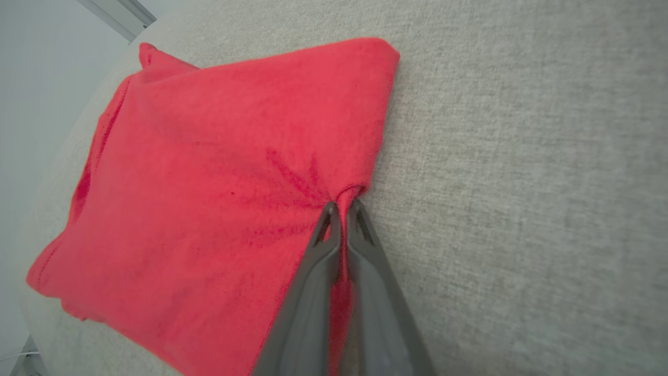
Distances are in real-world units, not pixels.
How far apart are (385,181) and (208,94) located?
0.11m

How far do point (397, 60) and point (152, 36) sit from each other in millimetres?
399

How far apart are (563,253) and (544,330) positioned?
24 mm

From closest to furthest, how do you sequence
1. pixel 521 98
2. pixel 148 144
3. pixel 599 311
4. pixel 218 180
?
pixel 599 311 → pixel 521 98 → pixel 218 180 → pixel 148 144

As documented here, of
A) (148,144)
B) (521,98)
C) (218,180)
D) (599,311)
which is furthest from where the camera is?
(148,144)

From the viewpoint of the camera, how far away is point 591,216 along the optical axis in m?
0.08

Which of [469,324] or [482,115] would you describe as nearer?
[469,324]

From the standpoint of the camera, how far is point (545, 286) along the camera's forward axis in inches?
3.05

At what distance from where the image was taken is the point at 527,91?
0.10 m

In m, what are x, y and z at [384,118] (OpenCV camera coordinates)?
(0.023, -0.031, 0.115)

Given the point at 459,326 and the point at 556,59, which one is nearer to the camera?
the point at 459,326

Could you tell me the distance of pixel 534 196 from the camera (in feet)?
0.29

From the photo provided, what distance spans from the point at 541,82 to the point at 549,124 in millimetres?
21

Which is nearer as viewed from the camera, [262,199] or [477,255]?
[477,255]

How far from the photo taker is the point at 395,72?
0.13 metres

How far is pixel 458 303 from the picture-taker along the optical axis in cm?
8.5

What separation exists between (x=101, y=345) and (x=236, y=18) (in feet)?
0.95

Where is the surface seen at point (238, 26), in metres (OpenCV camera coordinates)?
(-0.091, -0.153, 0.240)

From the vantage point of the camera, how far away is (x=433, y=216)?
0.323ft

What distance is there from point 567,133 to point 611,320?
6.2 cm

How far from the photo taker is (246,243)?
114mm

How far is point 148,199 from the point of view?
145 millimetres

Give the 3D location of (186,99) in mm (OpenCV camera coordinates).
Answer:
(-87, -52, 150)
